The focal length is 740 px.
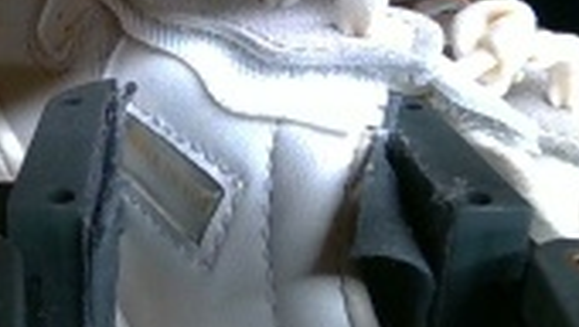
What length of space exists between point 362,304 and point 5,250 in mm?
41

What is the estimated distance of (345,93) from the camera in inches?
3.86

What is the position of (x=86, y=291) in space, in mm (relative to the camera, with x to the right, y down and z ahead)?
(-21, 13, 76)

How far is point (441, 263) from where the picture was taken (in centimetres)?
7.8

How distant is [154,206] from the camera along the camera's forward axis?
0.330 ft

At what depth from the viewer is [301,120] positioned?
0.097m

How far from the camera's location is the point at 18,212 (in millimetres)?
72

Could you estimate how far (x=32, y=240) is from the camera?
0.073 meters

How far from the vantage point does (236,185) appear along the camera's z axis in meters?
0.096

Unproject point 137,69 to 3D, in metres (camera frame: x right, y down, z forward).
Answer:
(-0.023, -0.014, 0.111)

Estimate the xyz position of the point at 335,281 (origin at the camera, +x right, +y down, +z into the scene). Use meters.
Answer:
(0.005, 0.014, 0.090)

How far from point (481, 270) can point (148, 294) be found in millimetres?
44

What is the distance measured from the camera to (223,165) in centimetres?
9.7

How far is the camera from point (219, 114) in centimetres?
9.9

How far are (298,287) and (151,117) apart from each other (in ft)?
0.107
